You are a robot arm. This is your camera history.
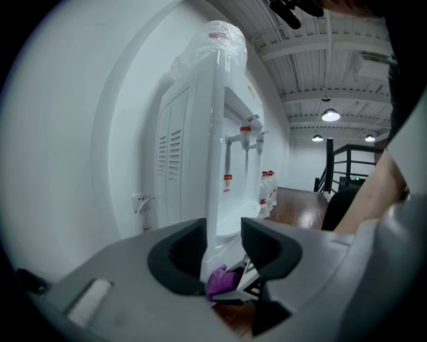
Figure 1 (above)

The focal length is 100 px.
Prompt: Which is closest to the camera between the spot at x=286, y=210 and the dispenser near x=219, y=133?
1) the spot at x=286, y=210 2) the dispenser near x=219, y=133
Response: 2

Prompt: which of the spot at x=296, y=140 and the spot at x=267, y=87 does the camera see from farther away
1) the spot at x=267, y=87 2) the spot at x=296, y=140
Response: 2

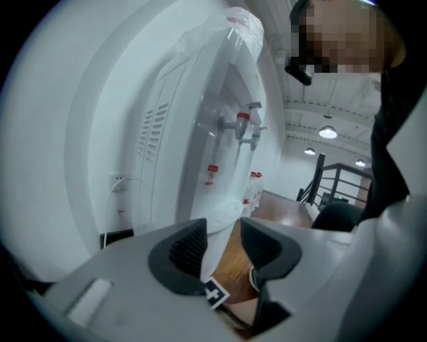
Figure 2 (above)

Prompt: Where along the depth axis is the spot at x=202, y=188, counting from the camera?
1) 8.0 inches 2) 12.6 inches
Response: 1

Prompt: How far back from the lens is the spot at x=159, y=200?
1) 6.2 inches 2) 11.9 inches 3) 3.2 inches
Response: 1

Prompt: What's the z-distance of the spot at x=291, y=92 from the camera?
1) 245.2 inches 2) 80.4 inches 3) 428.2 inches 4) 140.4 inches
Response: 2

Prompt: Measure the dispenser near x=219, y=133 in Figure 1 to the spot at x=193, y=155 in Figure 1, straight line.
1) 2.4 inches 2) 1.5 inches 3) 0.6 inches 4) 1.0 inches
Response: 1

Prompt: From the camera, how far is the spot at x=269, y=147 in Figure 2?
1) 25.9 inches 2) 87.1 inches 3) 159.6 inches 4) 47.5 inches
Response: 2

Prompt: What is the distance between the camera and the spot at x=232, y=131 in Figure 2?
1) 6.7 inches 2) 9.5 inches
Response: 2

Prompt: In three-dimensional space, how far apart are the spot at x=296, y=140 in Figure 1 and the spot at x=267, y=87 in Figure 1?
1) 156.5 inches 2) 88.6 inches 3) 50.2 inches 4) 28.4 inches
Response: 1

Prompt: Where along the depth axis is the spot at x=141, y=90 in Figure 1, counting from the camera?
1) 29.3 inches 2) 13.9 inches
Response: 2

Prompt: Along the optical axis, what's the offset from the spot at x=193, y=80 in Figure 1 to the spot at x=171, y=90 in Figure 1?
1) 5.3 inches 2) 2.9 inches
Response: 2

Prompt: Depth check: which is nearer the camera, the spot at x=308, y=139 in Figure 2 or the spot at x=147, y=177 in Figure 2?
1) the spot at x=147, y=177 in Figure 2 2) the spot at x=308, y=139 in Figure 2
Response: 1

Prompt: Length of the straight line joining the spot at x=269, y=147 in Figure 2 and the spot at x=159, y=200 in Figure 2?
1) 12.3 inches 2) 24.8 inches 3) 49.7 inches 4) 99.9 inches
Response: 4

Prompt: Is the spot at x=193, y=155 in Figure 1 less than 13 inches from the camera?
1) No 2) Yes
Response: 2

